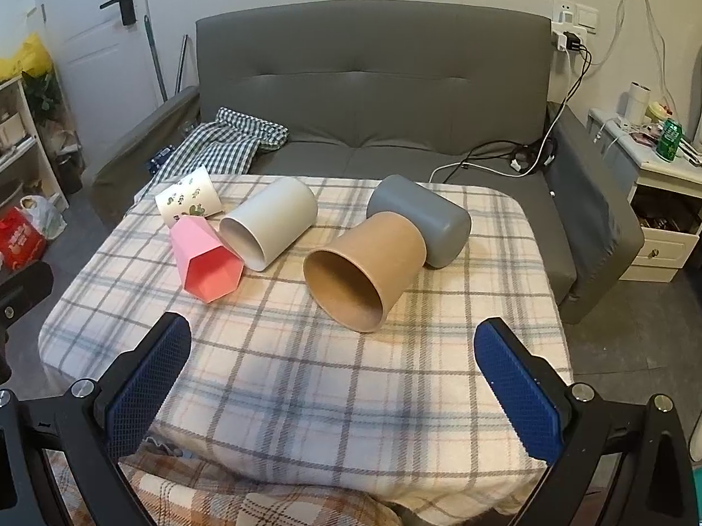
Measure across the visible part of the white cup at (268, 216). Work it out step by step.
Actual size ≈ 6.7 cm
Edges: (251, 197), (292, 243)
Apparent size = √((292 - 251)² + (243 - 197)²) = 62 px
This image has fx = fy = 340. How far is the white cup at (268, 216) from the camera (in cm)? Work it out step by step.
Distance = focal length × actual size / apparent size = 340 × 6.7 / 62 = 36.7 cm
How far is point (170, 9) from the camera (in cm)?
105.3
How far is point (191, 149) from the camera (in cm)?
94.5
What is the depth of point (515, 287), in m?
0.326
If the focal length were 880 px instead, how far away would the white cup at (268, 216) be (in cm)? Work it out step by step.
Distance = focal length × actual size / apparent size = 880 × 6.7 / 62 = 95.1 cm
